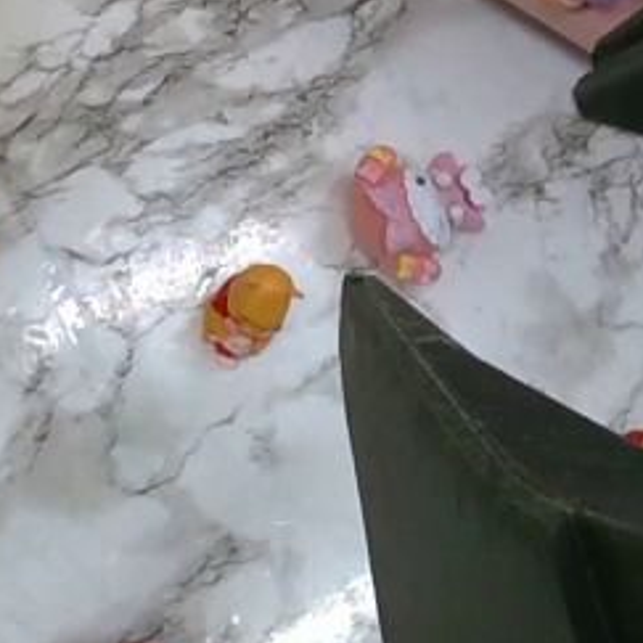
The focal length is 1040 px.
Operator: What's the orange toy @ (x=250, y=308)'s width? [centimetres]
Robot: Best guess: 2.7cm.
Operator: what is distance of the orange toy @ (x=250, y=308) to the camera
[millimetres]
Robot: Close to 390mm.
